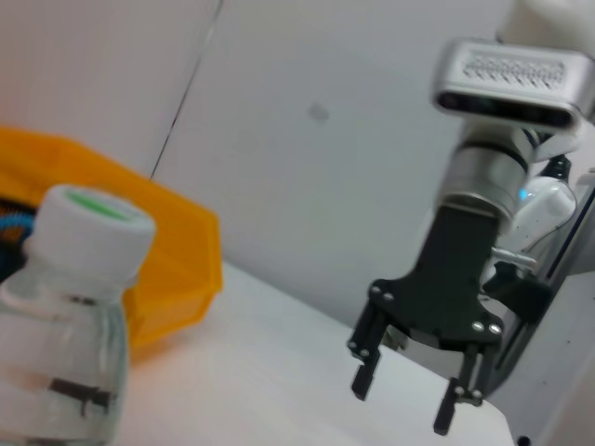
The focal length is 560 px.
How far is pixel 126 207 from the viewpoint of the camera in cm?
17.4

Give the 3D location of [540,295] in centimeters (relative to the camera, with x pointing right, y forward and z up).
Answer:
(80.9, 185.4, -22.8)

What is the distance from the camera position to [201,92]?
0.849 metres

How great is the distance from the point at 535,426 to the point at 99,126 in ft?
5.912

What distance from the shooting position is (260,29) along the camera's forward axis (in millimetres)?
824

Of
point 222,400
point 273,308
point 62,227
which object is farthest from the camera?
point 273,308

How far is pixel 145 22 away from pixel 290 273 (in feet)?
1.308

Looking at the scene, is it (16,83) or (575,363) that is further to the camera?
(575,363)

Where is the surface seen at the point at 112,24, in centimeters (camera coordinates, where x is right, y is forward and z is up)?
(-19.3, 61.6, 21.7)

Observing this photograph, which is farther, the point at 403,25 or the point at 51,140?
the point at 403,25

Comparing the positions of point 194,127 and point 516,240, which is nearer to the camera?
point 194,127

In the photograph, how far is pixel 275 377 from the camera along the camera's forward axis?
54.5 cm

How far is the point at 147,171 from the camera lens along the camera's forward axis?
0.861 meters

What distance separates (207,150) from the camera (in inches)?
33.73

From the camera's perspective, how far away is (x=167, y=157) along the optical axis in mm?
867

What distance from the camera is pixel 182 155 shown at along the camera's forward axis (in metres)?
0.863

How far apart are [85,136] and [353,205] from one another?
1.237 ft

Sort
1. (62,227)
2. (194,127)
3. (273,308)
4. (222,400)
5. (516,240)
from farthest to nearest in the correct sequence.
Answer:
(516,240) > (194,127) > (273,308) > (222,400) > (62,227)

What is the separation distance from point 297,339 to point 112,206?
0.522 meters

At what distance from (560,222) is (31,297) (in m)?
1.829

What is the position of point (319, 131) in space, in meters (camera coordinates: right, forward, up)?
(0.041, 0.828, 0.138)

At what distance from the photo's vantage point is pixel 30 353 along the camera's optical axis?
15.3 centimetres

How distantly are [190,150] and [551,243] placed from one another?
1.418 metres
